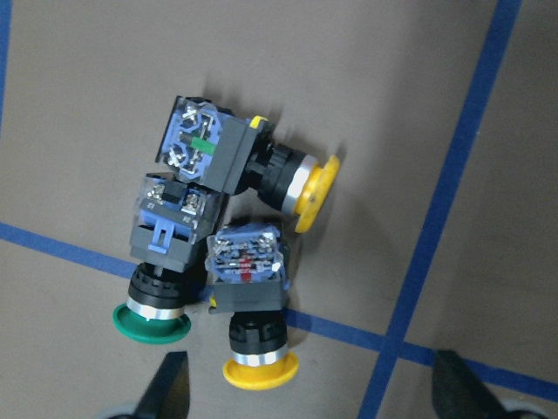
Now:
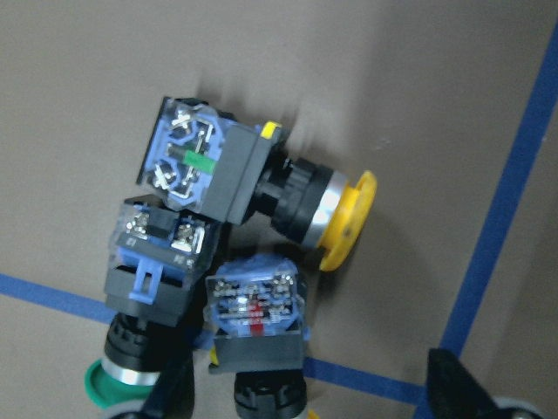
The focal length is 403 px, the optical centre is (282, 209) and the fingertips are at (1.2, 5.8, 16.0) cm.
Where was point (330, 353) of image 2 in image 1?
[308, 306]
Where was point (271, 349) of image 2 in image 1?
[257, 293]
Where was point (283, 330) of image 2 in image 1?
[266, 278]
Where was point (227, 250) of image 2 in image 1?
[227, 218]
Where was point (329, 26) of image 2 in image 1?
[307, 42]
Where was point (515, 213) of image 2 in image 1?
[456, 192]
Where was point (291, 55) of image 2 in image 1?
[277, 64]
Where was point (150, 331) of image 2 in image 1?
[164, 276]
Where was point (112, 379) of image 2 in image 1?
[134, 314]
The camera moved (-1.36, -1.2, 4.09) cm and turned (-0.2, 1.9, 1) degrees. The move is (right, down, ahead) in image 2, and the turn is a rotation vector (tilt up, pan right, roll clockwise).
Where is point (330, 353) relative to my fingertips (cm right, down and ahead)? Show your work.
In image 1: (308, 306)
Lens distortion: small
Without the rotation = (308, 306) rotated by (0.2, -1.9, -1) degrees = (296, 304)
Parallax in y = 304 - 353 = -49 px
Pixels from centre = 304 - 209 = 95 px
Depth = (focal length × move down - pixels from centre × move ahead) / parallax = (403 × (-1.2) - 95 × 4.09) / (-49) = (-483.6 - 388.55) / (-49) = -872.15 / (-49) = 17.8 cm
Right of the camera = (x - centre x) × depth / focal length = (330 - 282) × 17.8 / 403 = 2.1 cm
Down from the camera = (y - centre y) × depth / focal length = (353 - 209) × 17.8 / 403 = 6.4 cm
From the fingertips = (right, down, depth) - fingertips = (2.1, 6.4, 17.8) - (1.2, 5.8, 16.0) = (0.9, 0.6, 1.8) cm
Would closing now pinch that exact spot? no
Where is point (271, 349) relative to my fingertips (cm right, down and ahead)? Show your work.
In image 1: (257, 293)
Lens distortion: small
Without the rotation = (257, 293) rotated by (0.2, -1.9, -1) degrees = (245, 292)
Parallax in y = 292 - 349 = -57 px
Pixels from centre = 292 - 209 = 83 px
Depth = (focal length × move down - pixels from centre × move ahead) / parallax = (403 × (-1.2) - 83 × 4.09) / (-57) = (-483.6 - 339.47) / (-57) = -823.07 / (-57) = 14.4 cm
Right of the camera = (x - centre x) × depth / focal length = (271 - 282) × 14.4 / 403 = -0.4 cm
Down from the camera = (y - centre y) × depth / focal length = (349 - 209) × 14.4 / 403 = 5.0 cm
From the fingertips = (right, down, depth) - fingertips = (-0.4, 5.0, 14.4) - (1.2, 5.8, 16.0) = (-1.6, -0.8, -1.6) cm
Would closing now pinch that exact spot? maybe
